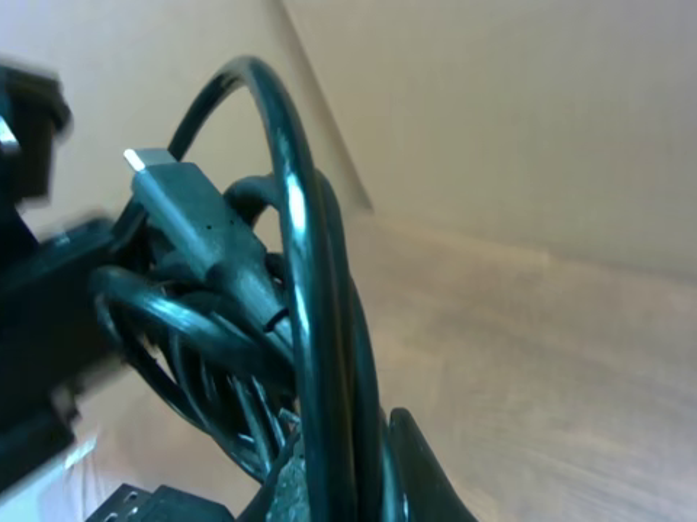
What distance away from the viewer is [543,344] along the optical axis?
0.599m

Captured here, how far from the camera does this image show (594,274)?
0.650 metres

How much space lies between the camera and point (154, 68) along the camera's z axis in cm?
78.8

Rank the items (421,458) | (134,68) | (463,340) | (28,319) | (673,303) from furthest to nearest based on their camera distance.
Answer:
(134,68), (463,340), (673,303), (28,319), (421,458)

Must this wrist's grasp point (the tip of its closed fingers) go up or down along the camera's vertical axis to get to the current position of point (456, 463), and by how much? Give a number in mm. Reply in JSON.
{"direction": "down", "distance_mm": 197}

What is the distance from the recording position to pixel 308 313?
0.068 meters

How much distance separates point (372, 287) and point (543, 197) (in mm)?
330

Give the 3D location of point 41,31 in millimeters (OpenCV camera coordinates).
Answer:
(-436, -328, 685)

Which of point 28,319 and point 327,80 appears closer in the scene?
point 28,319

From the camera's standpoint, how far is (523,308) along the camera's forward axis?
661mm

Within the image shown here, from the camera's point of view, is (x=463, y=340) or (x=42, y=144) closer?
(x=42, y=144)

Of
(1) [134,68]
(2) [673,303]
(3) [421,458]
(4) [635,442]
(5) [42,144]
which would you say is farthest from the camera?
(1) [134,68]

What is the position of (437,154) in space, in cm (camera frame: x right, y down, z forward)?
(15.0, -17.8, 77.9)

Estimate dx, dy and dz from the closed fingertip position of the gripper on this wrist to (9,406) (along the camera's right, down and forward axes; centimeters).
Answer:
(-11.9, 1.5, 6.9)

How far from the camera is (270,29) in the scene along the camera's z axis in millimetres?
878

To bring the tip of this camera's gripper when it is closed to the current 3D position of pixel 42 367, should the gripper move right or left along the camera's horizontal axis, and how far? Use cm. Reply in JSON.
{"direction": "left", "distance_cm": 10.9}

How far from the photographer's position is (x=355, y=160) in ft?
3.218

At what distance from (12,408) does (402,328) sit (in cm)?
60.8

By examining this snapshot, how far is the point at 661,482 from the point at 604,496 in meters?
0.053

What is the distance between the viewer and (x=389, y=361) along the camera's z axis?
69.5cm

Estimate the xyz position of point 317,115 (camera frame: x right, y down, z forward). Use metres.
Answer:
(-0.062, -0.300, 0.970)

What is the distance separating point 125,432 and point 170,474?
0.573 ft

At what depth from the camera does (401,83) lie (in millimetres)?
733

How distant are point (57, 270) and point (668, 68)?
541 mm

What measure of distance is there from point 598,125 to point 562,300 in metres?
0.238

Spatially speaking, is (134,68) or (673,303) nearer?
(673,303)

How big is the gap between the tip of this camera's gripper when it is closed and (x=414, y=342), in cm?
62.2
